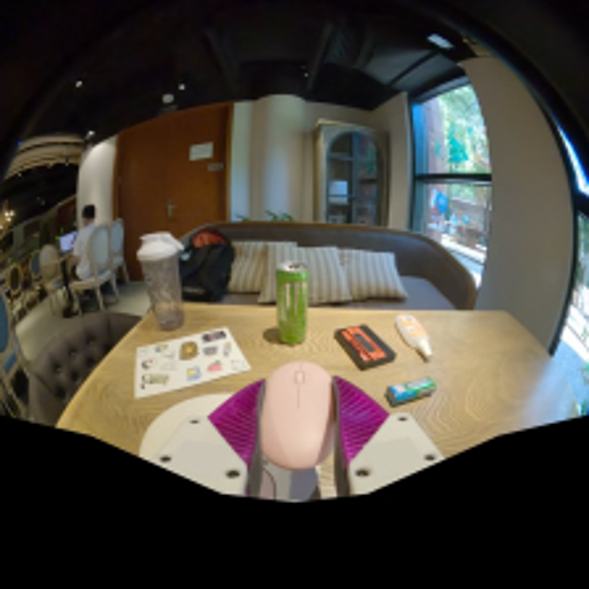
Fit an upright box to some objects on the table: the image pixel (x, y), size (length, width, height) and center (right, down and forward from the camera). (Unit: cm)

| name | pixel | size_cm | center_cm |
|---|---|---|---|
| battery pack | [395, 395] | [8.9, 2.7, 2.2] | [18.4, 15.4, 30.1] |

